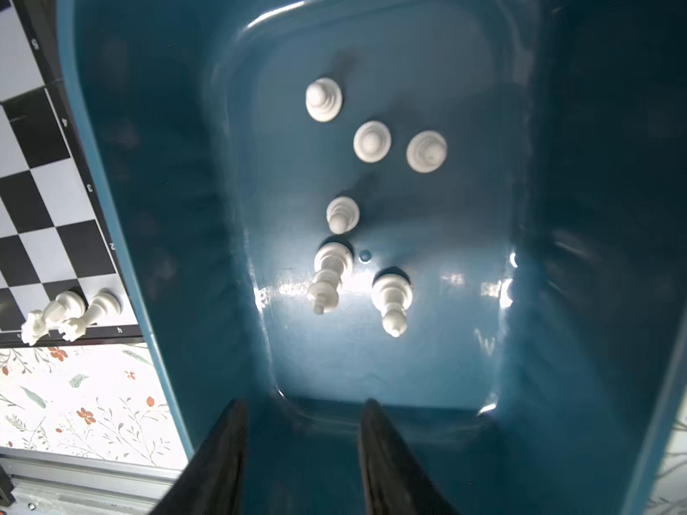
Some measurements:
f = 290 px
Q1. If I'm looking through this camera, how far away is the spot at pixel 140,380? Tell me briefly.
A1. In camera coordinates, the spot at pixel 140,380 has a depth of 21 cm.

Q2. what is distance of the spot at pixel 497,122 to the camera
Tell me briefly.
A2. From where the picture was taken, the spot at pixel 497,122 is about 13 cm away.

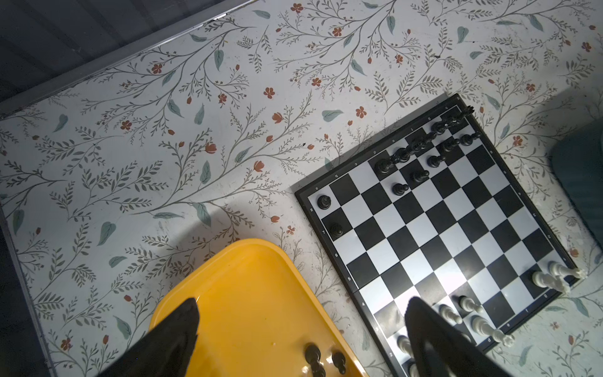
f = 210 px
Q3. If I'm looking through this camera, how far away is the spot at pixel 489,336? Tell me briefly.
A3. In camera coordinates, the spot at pixel 489,336 has a depth of 27 cm.

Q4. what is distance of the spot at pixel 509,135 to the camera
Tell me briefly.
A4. From where the picture was taken, the spot at pixel 509,135 is about 32 cm away.

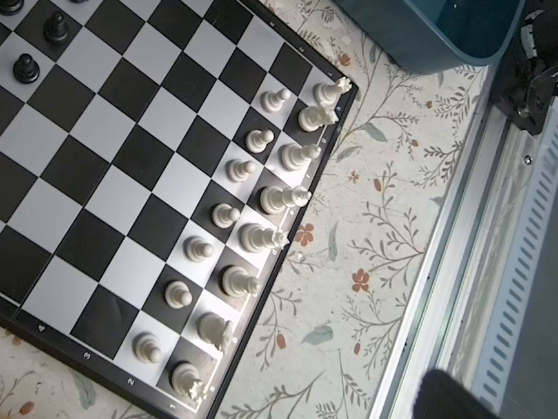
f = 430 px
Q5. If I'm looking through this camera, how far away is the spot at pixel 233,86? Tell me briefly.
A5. In camera coordinates, the spot at pixel 233,86 has a depth of 32 cm.

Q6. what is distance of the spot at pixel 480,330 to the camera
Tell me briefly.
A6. From where the picture was taken, the spot at pixel 480,330 is about 46 cm away.

